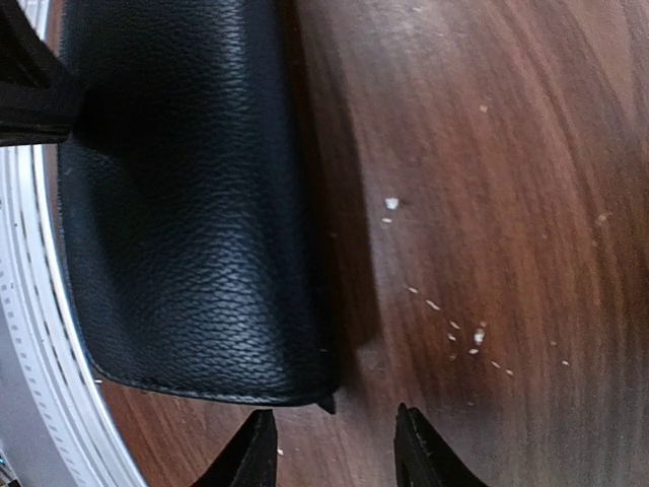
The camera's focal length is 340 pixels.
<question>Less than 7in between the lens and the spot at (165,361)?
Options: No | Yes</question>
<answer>Yes</answer>
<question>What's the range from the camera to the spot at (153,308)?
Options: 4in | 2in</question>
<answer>4in</answer>
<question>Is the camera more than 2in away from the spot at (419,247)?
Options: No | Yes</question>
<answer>Yes</answer>
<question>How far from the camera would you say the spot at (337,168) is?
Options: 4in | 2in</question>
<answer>4in</answer>
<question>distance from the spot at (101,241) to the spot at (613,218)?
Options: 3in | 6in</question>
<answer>6in</answer>
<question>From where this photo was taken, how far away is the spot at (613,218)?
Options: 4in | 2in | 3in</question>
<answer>3in</answer>
